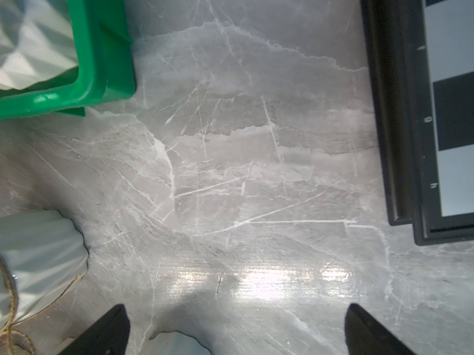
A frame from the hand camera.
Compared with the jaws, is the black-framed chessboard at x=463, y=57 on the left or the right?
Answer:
Right.
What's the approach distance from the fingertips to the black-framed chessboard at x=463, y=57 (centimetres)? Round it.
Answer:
7 centimetres.
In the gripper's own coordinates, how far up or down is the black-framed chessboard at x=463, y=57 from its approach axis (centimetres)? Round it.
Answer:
10 centimetres up.
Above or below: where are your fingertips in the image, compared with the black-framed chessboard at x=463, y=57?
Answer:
Below.
